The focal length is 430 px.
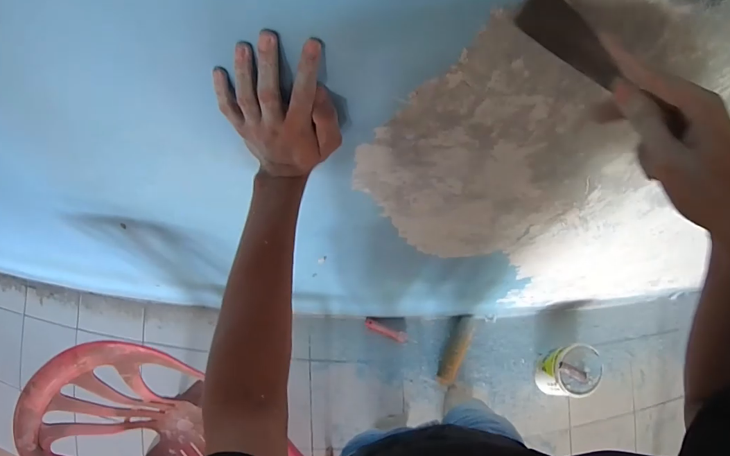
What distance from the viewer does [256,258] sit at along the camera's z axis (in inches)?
14.53

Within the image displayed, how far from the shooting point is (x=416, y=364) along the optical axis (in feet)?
4.469

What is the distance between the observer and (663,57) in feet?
0.900

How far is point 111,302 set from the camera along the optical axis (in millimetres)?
1413

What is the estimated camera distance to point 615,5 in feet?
0.762

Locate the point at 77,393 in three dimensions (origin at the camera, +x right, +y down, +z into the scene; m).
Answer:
(-1.082, 0.636, 1.230)

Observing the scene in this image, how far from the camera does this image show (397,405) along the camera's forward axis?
51.45 inches

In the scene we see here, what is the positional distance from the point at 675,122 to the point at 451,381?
4.200 ft

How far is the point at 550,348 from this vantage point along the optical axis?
139.5 centimetres

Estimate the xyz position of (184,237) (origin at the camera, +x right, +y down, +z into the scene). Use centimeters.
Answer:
(-33.9, 2.5, 75.0)

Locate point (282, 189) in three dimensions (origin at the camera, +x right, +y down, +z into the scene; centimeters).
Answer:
(-7.8, -3.5, 39.7)

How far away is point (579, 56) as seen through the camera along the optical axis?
0.237 meters

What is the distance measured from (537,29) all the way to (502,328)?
1.311 m

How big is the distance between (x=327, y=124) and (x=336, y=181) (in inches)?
6.18

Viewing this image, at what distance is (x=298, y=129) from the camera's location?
0.352 metres
